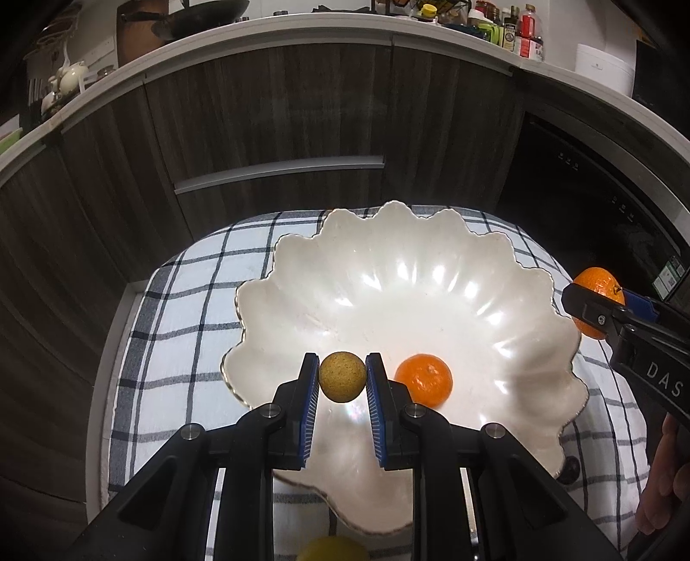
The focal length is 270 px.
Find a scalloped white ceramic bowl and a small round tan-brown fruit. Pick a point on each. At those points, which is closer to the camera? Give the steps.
Scalloped white ceramic bowl: at (431, 276), depth ≈ 26.9 cm
Small round tan-brown fruit: at (343, 376), depth ≈ 10.7 cm
Depths: 10.7 < 26.9
Closer to the camera: small round tan-brown fruit
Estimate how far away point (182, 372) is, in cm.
20.7
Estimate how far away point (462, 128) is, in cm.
56.5
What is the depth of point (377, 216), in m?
0.261
